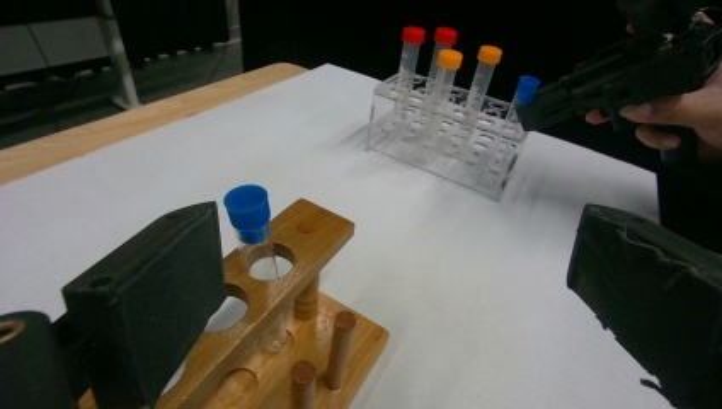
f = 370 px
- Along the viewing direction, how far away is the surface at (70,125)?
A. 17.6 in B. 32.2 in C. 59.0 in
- C
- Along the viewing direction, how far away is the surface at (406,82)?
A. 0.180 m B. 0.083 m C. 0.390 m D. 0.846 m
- C
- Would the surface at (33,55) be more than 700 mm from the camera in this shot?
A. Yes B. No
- A
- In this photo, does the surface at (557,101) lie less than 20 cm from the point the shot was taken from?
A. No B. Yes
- A
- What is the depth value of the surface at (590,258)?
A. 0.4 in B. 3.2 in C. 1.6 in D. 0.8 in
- B
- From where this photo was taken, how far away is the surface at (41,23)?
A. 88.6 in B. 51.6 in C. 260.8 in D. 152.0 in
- B
